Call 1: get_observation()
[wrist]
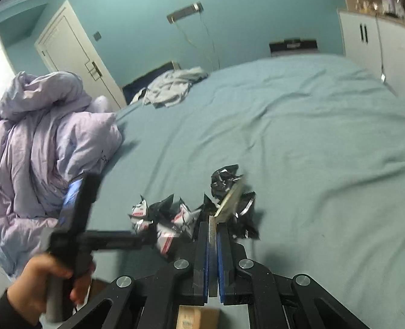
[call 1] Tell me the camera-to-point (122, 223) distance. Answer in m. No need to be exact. 0.37 meters
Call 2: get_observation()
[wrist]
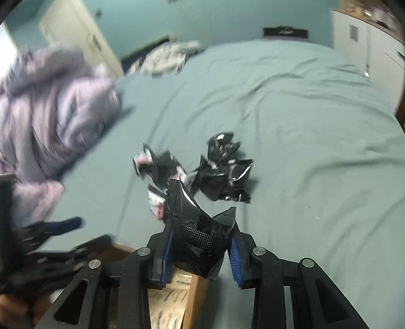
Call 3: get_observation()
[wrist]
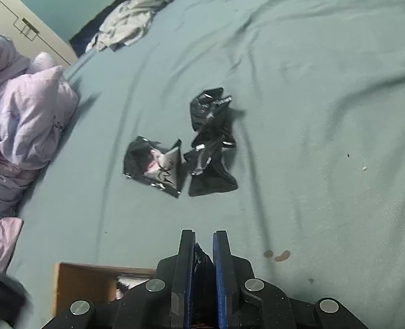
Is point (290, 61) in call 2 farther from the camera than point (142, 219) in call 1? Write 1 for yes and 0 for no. 1
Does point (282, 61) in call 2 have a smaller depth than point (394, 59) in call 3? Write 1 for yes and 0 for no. 0
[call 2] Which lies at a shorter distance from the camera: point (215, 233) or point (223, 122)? Point (215, 233)
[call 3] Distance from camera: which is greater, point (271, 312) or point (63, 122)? Point (63, 122)
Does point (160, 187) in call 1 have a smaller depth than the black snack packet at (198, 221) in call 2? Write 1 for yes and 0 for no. 0
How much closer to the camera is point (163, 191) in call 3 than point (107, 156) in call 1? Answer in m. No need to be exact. 0.27 meters
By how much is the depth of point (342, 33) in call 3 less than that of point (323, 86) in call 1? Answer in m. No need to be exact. 0.15 meters
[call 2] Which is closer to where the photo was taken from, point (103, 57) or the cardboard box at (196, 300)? The cardboard box at (196, 300)
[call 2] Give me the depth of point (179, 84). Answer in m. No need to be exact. 0.54 meters
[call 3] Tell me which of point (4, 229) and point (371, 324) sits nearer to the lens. Point (371, 324)
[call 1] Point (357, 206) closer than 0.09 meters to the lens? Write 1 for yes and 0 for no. 0
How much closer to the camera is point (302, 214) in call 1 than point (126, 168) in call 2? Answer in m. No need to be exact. 0.13 meters
